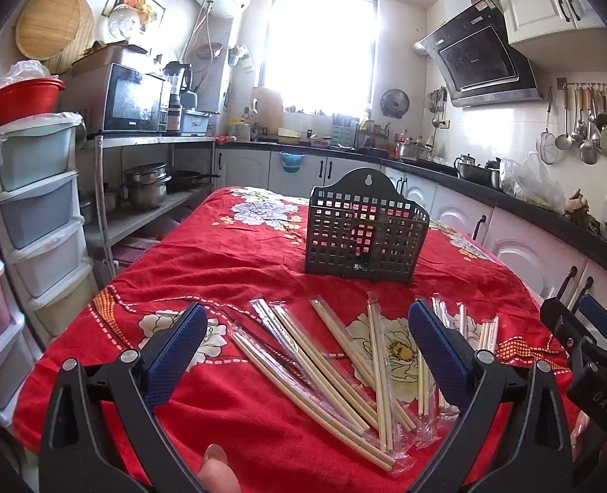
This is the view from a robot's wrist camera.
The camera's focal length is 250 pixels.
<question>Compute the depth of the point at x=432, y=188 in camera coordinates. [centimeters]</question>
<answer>Maybe 99.8 centimeters.</answer>
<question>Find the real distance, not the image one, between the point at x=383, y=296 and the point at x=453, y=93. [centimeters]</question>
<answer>Approximately 184.1 centimeters.</answer>
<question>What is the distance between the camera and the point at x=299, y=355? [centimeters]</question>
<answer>It's about 21.8 centimeters away.</answer>
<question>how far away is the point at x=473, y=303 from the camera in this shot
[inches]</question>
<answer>The depth is 12.3 inches.</answer>
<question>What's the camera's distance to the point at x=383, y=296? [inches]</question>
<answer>Depth: 12.7 inches.</answer>
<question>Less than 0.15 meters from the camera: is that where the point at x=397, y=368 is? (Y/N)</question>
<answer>N</answer>
